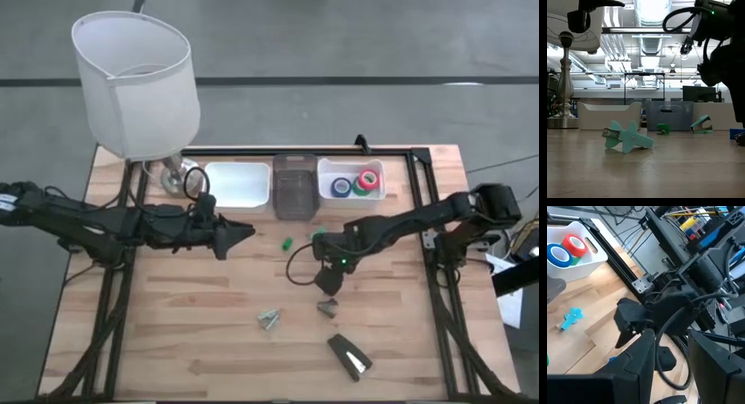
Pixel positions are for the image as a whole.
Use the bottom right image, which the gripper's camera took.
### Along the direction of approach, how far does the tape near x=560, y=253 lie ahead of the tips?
35.2 cm or so.

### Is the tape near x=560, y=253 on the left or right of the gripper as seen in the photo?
Left for the tape near x=560, y=253.

